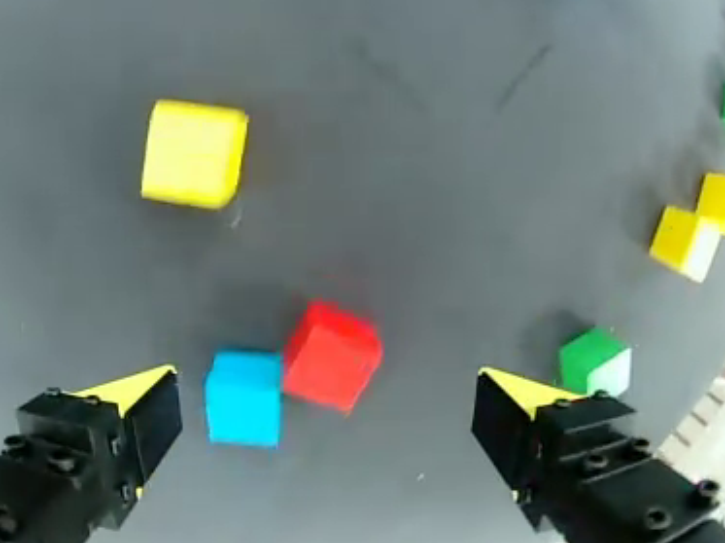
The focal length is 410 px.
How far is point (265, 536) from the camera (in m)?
0.21
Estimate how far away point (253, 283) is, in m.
0.17
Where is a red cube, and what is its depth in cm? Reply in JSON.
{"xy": [335, 347], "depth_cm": 15.0}
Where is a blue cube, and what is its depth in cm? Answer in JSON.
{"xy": [243, 380], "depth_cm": 15.9}
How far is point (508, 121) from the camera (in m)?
0.17
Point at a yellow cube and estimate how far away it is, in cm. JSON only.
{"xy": [193, 158], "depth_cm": 13.3}
